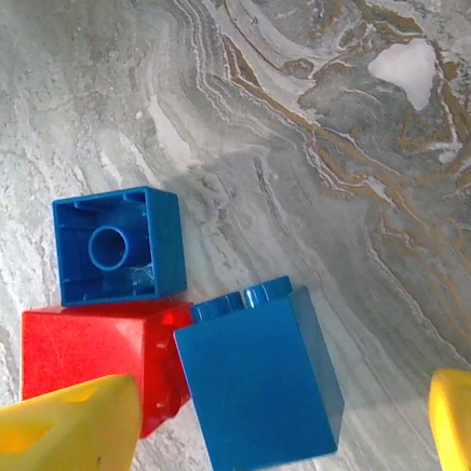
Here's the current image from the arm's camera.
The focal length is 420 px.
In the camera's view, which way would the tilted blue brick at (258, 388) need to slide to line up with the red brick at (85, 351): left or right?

Left.

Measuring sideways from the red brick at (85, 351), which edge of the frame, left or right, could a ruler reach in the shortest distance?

Left.

